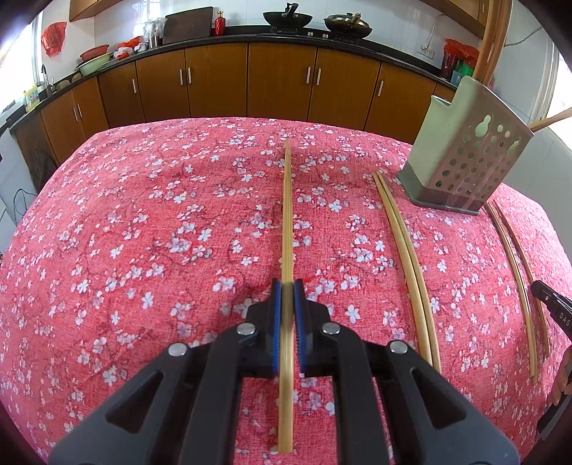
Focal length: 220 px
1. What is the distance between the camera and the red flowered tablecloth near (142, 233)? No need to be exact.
About 0.14 metres.
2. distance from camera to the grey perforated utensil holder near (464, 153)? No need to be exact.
About 0.14 metres.
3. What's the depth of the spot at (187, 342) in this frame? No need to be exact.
About 0.10 metres.
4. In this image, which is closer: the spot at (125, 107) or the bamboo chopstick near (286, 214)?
The bamboo chopstick near (286, 214).
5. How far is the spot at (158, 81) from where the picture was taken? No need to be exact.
About 0.98 metres.
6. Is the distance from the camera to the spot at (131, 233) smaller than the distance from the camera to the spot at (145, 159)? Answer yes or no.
Yes.
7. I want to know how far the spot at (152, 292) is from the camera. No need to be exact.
About 0.12 metres.
